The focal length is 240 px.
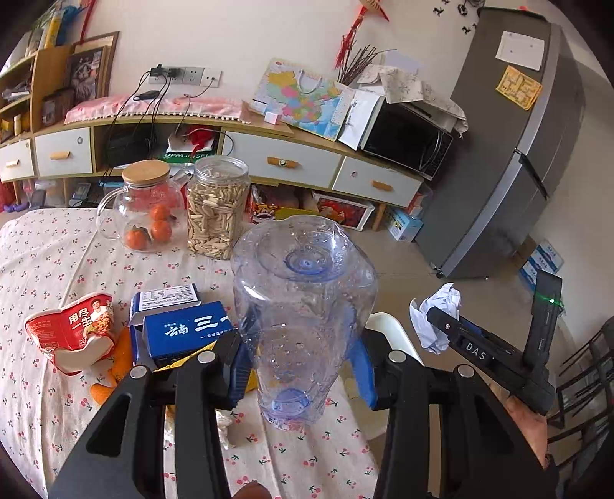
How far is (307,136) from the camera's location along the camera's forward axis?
35.02 inches

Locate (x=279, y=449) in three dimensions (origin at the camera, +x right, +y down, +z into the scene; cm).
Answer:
(-2.6, 21.8, 19.6)

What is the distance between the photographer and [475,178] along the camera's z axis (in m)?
0.906

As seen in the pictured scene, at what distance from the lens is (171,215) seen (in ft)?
1.143

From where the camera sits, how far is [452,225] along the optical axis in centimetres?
106.4

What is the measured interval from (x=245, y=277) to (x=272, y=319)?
0.055 ft

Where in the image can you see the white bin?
(388, 329)

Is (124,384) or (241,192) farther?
(241,192)

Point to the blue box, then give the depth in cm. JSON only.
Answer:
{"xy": [184, 329], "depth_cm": 23.5}

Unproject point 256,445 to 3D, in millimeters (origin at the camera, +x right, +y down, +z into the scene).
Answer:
(-50, 210, 193)

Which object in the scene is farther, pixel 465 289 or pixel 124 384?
pixel 465 289

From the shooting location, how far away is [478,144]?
0.857 m

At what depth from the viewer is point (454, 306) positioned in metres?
0.222

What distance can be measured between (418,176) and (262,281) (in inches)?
48.17

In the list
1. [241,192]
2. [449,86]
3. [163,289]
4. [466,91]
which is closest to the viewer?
[163,289]

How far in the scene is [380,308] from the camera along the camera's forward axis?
867mm

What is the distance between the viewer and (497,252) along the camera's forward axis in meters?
1.122

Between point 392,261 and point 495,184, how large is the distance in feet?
2.212

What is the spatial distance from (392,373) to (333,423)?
0.790 feet
